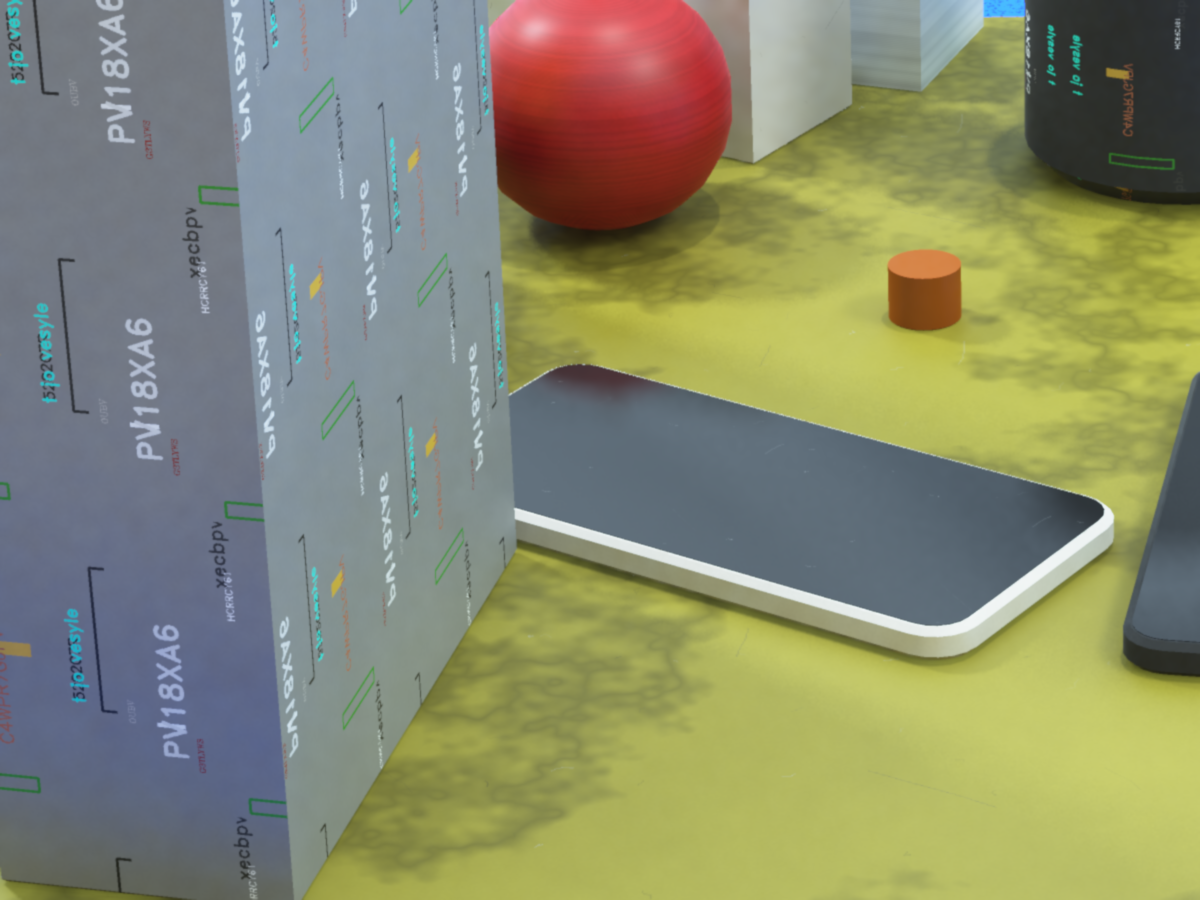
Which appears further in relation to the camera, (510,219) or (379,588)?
(510,219)

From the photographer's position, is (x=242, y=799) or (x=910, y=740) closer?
(x=242, y=799)

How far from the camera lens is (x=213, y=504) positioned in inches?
36.76

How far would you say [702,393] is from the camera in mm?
1163

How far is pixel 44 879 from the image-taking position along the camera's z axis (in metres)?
0.98

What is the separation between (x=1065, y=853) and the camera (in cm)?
97.9

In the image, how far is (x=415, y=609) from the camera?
103.5 centimetres

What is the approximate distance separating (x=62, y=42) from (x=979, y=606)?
265mm

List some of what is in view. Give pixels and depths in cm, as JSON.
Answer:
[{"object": "cap", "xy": [924, 290], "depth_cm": 120.5}]

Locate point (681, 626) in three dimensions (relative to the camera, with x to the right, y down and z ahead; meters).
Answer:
(0.018, 0.039, 1.074)

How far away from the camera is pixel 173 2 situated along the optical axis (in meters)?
0.89

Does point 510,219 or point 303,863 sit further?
point 510,219

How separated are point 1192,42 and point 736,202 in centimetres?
12.8

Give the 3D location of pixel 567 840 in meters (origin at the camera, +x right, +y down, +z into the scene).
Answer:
(-0.007, 0.079, 0.992)

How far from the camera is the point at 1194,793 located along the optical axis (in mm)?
998

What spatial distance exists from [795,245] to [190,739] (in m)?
0.35

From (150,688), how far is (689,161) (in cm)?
33.8

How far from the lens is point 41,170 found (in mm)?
912
